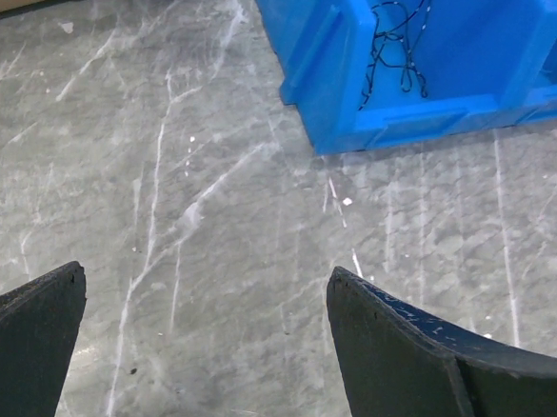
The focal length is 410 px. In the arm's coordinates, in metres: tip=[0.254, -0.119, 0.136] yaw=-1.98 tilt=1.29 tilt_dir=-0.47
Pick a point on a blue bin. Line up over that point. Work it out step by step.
Blue bin: pixel (497, 49)
Going straight down, the gripper lands at: (172, 326)
Offset right in the picture ≈ 0.215 m
Offset up in the picture ≈ 0.195 m
Picture right, in the arm's axes = (cos(yaw), sin(yaw)) = (cos(-1.98), sin(-1.98)) = (-0.398, -0.917)
Picture up, in the arm's axes = (-sin(yaw), cos(yaw)) = (0.917, -0.398)
Move = offset right × picture right + offset up × picture up = 0.215 × (-0.398, -0.917) + 0.195 × (0.917, -0.398) = (0.093, -0.275) m
Goal = tip + move = (0.254, -0.119) + (0.093, -0.275) = (0.347, -0.394) m
Distance to move = √(0.093² + (-0.275)²) = 0.290 m
Already lined up (within 0.02 m)? 0.290 ≥ 0.02, so no
